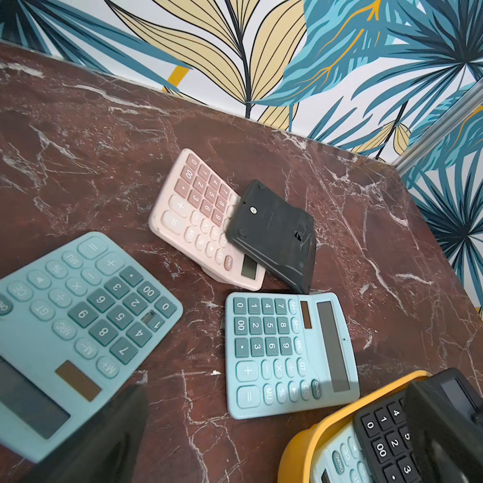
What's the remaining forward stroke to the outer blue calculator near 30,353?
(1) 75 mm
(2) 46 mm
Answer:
1
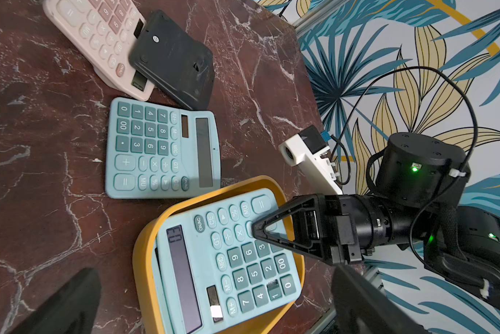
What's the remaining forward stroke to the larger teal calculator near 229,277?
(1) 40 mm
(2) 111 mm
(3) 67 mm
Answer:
2
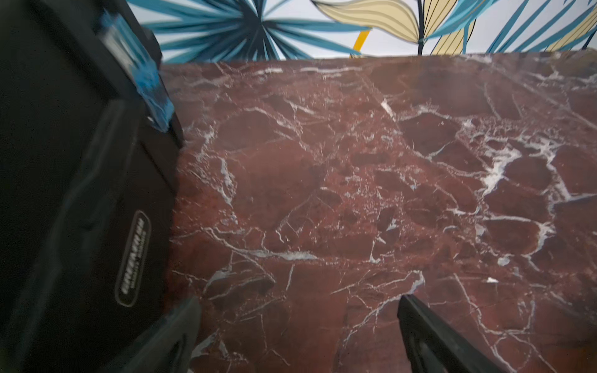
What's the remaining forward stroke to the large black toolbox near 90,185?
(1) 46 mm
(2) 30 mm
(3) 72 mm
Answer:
2
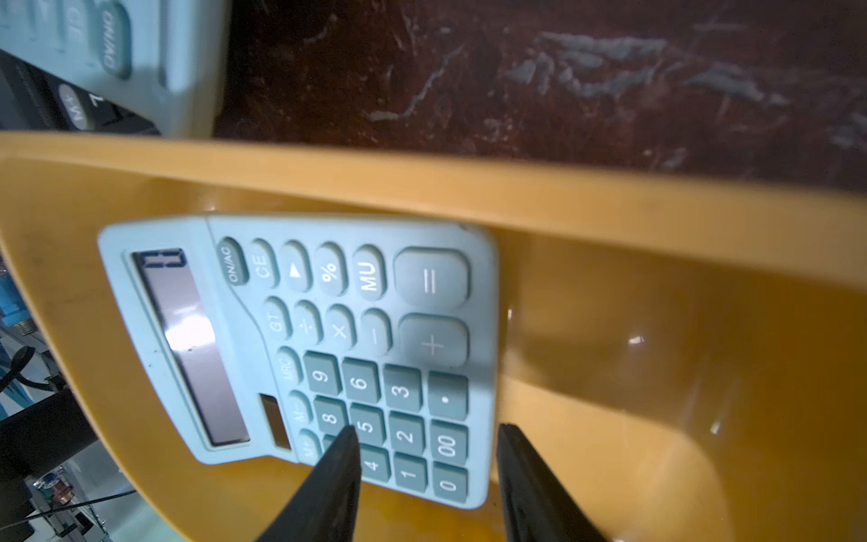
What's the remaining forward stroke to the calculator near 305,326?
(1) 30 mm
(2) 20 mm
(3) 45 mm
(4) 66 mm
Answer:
1
